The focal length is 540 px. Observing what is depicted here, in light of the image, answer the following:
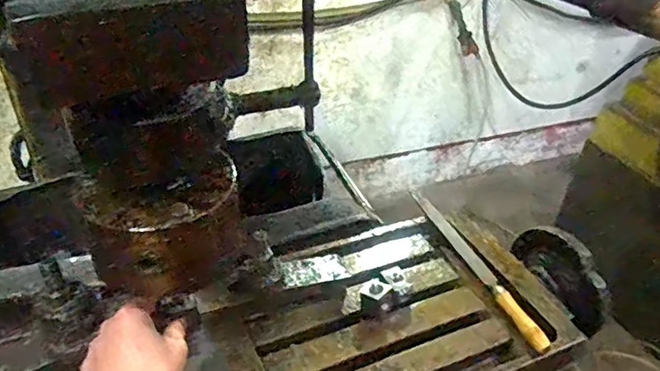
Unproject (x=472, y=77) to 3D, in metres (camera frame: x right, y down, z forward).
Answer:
(0.551, -0.419, 2.064)

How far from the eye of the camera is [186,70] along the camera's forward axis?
0.359 metres

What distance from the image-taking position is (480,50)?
76.58 inches

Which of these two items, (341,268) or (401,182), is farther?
(401,182)

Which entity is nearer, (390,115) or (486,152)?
(390,115)

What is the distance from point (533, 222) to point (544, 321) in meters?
1.816

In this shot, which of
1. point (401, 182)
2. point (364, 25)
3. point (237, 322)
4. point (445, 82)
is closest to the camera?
point (237, 322)

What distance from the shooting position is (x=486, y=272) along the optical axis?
24.64 inches

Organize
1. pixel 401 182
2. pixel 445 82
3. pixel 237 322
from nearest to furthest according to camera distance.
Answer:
1. pixel 237 322
2. pixel 445 82
3. pixel 401 182

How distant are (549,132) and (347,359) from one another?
2228 mm

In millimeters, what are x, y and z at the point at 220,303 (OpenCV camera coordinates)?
(-108, 116, 530)

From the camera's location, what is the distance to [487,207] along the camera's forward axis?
7.762 ft

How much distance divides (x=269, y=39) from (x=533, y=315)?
128.3 cm

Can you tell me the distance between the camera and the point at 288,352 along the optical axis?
54.3cm

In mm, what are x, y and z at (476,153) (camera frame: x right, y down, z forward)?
(667, -144, 2431)

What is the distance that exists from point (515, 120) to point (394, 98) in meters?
0.690

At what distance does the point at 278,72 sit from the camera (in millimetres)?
1695

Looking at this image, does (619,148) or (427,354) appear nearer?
(427,354)

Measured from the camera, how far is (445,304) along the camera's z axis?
60.5cm

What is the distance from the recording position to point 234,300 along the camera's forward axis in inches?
21.20

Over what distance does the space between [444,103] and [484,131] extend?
33.5 cm

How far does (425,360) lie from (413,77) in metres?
1.557

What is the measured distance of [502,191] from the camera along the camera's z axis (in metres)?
2.433
